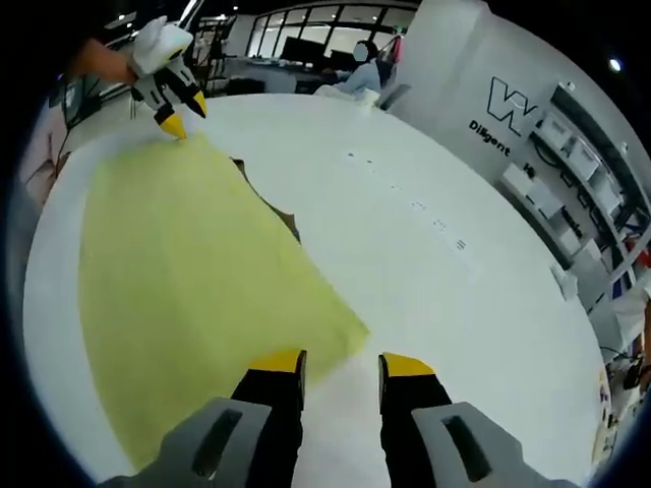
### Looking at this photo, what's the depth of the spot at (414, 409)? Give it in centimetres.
approx. 6 centimetres

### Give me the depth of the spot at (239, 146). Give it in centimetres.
approx. 27 centimetres

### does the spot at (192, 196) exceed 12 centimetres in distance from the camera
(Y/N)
Y

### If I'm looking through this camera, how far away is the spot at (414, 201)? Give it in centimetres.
approx. 31 centimetres

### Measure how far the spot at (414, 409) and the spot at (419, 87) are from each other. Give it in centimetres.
approx. 265 centimetres

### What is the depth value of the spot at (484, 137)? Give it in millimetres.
approx. 1658 millimetres

